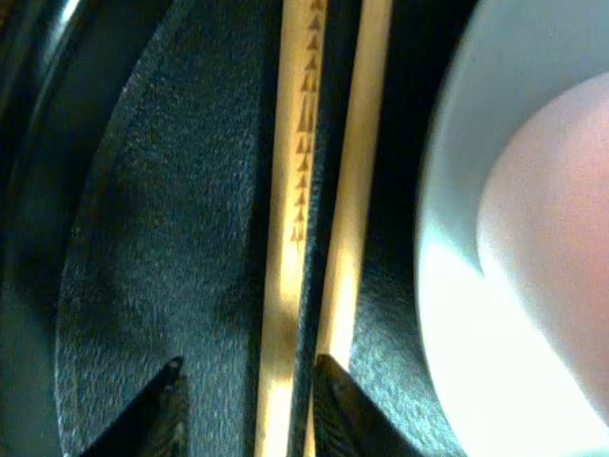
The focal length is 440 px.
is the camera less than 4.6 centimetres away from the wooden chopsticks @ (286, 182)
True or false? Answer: False.
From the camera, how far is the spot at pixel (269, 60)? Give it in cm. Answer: Approx. 9.0 centimetres.
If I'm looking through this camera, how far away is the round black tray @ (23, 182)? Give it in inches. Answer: Approx. 3.0 inches.
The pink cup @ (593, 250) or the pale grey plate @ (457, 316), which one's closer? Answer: The pink cup.
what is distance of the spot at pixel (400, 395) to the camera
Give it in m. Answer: Approx. 0.120 metres.
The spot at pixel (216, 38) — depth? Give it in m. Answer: Approx. 0.088 metres.
